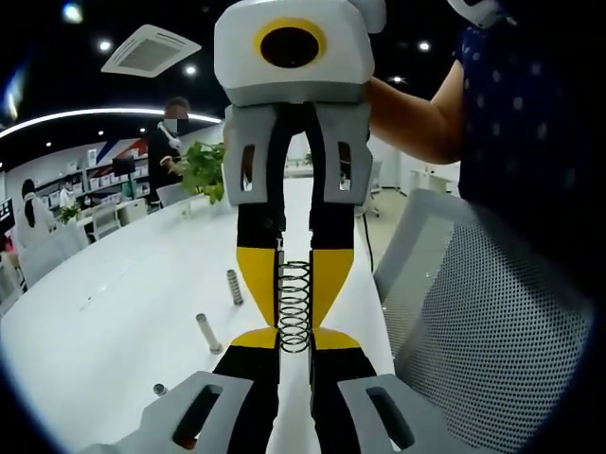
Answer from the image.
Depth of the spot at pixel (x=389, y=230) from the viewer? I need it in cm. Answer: It's about 273.3 cm away.
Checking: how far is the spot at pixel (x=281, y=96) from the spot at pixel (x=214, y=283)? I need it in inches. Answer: 13.0 in or so.
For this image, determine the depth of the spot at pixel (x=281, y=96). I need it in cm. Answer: Looks like 9.0 cm.
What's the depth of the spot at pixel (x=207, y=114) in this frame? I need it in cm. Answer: 400.0 cm.
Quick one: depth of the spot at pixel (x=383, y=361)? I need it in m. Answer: About 0.173 m from the camera.
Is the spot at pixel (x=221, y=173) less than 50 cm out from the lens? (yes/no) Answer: no
